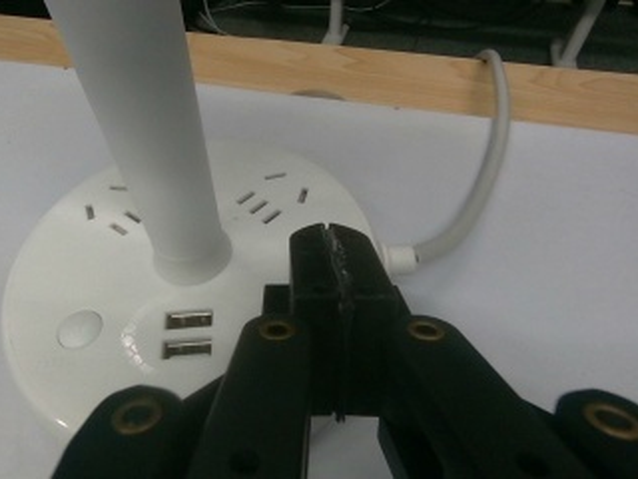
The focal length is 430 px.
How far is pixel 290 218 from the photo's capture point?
14.4cm

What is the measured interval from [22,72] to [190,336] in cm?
23.9

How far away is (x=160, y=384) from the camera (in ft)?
0.352

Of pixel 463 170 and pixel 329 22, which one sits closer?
pixel 463 170

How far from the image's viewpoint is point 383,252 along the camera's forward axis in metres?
0.146

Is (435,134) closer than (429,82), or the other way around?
(435,134)

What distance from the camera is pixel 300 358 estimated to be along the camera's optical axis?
0.066m

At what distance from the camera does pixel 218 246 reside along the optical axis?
0.124 meters

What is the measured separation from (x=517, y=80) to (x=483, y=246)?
0.173 metres

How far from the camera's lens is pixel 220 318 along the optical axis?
0.119 meters

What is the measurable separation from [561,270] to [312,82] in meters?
0.192

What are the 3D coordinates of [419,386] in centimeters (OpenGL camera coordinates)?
(1.4, -2.1, -6.4)

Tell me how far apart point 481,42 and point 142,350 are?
185.2 cm

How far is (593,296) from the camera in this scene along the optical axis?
16.6 centimetres

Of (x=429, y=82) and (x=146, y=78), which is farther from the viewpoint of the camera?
(x=429, y=82)

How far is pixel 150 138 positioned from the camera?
89 mm

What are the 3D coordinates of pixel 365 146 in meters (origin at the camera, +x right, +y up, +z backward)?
(0.022, 0.046, -0.216)
